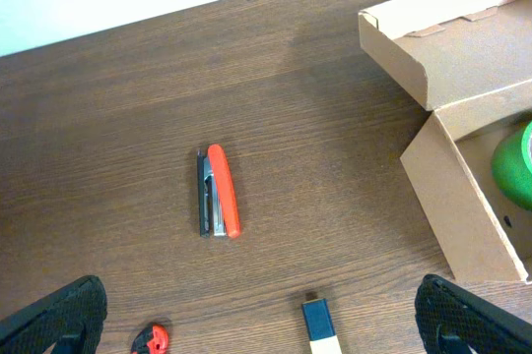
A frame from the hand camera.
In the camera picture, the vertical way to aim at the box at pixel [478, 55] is up.
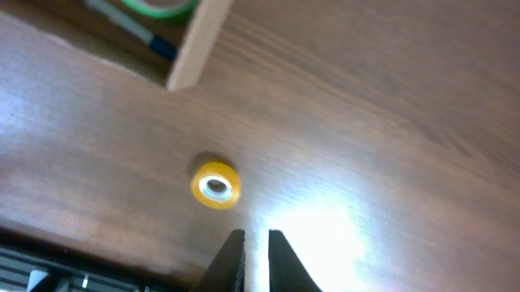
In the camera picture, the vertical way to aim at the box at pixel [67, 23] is up.
